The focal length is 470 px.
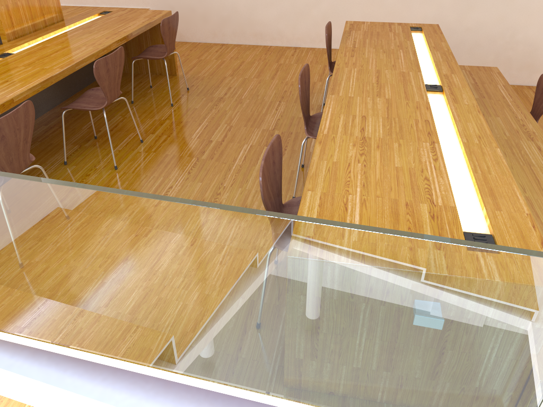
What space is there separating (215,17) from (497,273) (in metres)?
5.17

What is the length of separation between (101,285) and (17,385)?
843 millimetres

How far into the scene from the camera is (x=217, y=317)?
4.99 ft

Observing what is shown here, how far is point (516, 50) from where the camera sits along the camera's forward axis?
5171 mm

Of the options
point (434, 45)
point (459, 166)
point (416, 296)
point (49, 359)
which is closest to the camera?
point (416, 296)

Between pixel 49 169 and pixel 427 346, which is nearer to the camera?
pixel 427 346

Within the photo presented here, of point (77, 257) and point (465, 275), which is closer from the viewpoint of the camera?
point (465, 275)

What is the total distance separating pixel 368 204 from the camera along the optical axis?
62.9 inches

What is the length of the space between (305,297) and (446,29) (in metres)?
4.77

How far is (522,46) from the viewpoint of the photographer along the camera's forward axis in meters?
5.14

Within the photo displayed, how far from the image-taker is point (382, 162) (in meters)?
1.85

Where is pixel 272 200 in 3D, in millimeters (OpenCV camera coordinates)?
(5, -13, 1788)

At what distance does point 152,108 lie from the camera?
3.96 metres

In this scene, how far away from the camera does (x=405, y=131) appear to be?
82.7 inches

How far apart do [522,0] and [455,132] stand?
3.75m

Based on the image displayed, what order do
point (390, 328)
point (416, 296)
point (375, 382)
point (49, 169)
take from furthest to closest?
1. point (49, 169)
2. point (375, 382)
3. point (390, 328)
4. point (416, 296)

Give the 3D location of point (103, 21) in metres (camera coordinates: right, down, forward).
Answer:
(-1.43, -1.54, 3.99)

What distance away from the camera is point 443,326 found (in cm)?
129

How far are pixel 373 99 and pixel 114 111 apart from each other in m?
2.37

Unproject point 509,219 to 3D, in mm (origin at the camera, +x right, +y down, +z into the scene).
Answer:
(770, 52, 1520)

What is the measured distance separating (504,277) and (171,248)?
35.8 inches

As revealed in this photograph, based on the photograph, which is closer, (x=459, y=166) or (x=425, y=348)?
(x=425, y=348)

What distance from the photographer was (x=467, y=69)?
387cm
